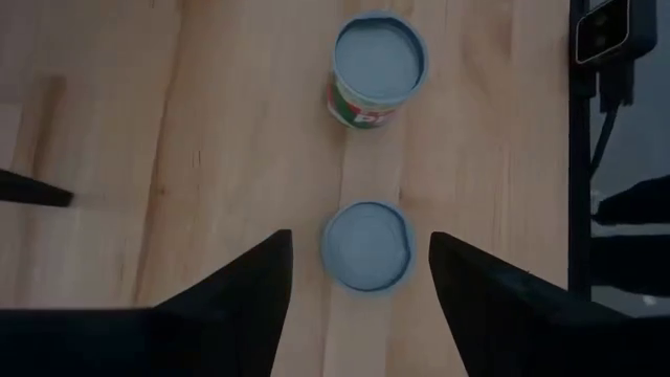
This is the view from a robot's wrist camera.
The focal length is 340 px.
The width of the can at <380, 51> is 0.079 meters.
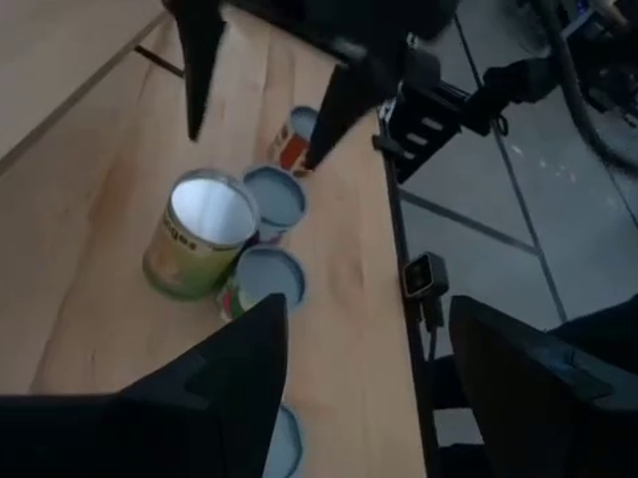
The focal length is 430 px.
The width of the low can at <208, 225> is 0.058 meters.
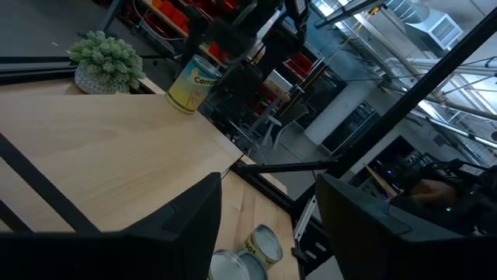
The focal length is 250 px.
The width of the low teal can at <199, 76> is 0.064 meters.
